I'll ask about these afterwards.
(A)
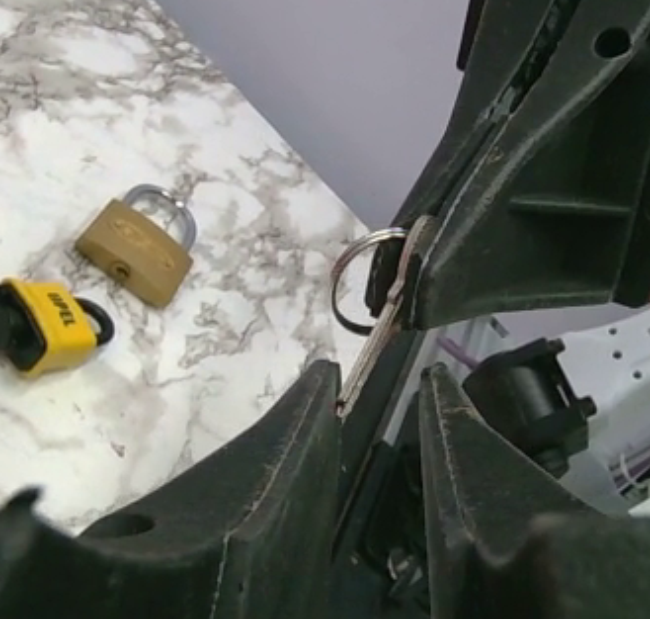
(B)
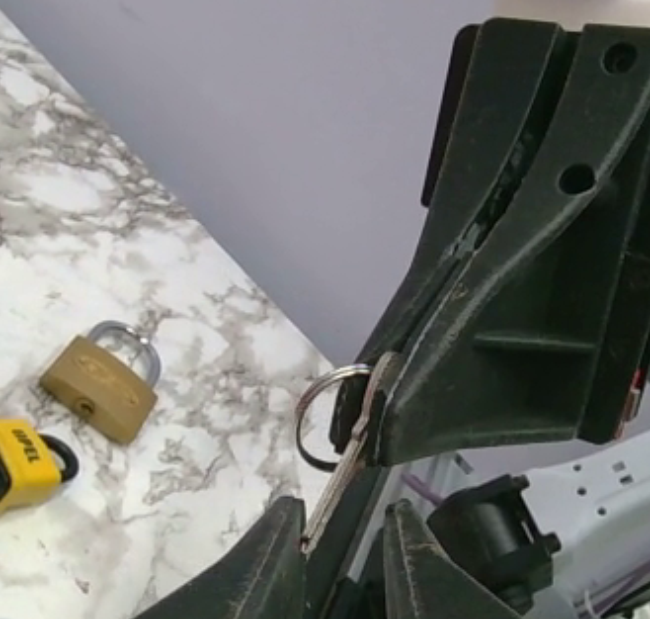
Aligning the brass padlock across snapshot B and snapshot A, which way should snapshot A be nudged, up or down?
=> down
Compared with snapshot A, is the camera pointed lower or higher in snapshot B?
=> higher
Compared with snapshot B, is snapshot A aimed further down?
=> yes
